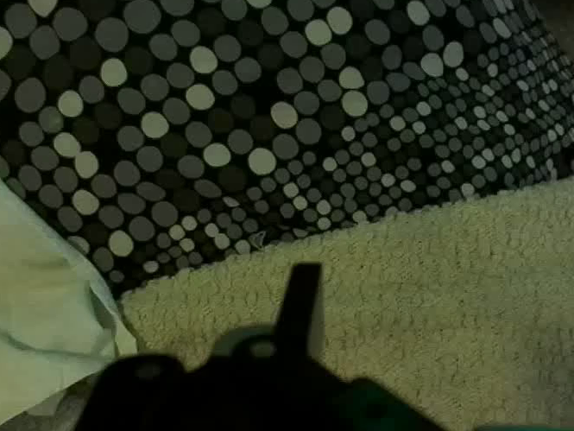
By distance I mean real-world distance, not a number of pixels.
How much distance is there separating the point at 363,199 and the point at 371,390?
44.0 centimetres

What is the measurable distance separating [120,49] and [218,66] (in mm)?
83

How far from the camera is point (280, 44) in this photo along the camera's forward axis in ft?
1.717

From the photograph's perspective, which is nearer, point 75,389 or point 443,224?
point 443,224

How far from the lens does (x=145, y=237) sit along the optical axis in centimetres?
56.2

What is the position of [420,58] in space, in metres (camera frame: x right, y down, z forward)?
(0.116, -0.137, 0.542)

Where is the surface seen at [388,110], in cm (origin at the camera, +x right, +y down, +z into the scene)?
(8.7, -9.0, 53.2)

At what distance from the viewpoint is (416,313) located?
1.639ft

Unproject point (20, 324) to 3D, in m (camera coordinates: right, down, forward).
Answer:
(-0.210, 0.087, 0.539)

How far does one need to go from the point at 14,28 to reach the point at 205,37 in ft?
0.540

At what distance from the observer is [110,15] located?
0.540m

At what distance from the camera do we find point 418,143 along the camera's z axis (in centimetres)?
53.2

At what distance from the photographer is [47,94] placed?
0.569 metres

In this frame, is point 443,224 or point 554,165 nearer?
point 443,224

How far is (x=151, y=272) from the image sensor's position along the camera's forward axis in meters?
0.563

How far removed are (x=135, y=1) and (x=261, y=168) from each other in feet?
0.548

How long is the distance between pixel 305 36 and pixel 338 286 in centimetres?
20.6

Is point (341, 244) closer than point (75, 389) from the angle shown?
Yes

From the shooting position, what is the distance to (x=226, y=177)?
543 millimetres

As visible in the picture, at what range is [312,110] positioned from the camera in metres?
0.529

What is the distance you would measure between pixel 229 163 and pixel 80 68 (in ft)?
0.479
